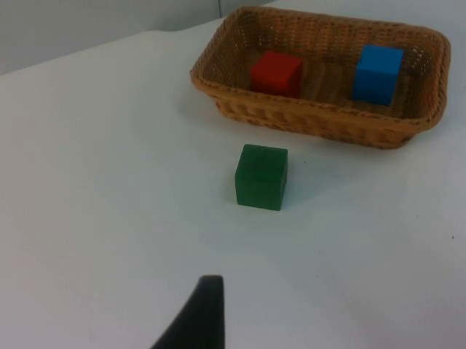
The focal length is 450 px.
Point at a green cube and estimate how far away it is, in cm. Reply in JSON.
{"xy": [262, 177], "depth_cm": 45.5}
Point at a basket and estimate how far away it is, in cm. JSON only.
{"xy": [312, 123], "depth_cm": 52.7}
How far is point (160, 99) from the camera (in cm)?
62.3
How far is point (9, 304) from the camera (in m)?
0.436
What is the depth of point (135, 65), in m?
0.678
